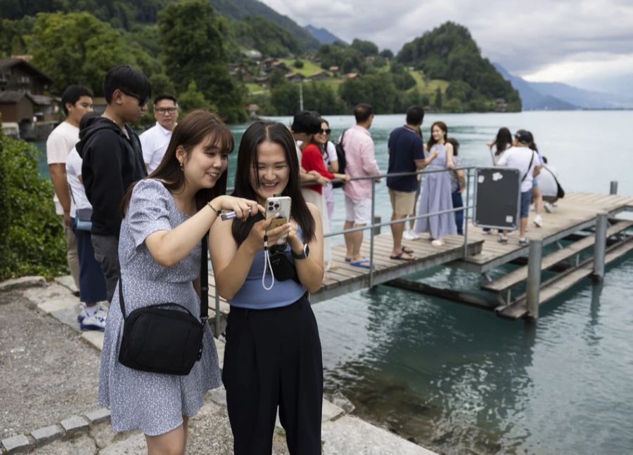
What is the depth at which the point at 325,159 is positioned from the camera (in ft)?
20.3

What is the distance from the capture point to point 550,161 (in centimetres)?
4322

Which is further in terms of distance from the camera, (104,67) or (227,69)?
(227,69)

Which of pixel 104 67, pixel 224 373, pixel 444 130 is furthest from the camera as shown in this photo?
pixel 104 67

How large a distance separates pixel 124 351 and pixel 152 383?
171mm

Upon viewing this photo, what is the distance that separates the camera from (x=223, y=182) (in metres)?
2.47

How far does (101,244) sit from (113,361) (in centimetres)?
169

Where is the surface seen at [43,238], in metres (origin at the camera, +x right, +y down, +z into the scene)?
(-3.89, 0.16, 8.49)

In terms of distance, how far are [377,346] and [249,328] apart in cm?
671

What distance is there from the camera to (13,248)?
8.04m

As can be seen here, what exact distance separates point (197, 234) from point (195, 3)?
253 feet

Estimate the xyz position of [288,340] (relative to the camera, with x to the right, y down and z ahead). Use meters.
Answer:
(-0.11, 0.44, 2.30)

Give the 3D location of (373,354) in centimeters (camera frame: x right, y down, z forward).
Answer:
(80, 180, 842)

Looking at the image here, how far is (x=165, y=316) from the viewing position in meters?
2.16

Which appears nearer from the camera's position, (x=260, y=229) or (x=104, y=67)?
(x=260, y=229)

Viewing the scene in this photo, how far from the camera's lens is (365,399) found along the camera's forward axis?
687 cm

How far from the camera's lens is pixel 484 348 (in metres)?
8.71

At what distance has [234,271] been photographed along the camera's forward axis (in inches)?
86.6

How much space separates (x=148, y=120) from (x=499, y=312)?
56348 mm

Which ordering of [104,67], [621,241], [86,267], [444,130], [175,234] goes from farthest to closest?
[104,67] > [621,241] > [444,130] > [86,267] > [175,234]

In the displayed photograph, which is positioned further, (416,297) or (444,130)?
(416,297)

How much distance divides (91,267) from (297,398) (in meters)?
3.22

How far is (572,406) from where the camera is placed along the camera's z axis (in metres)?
6.86
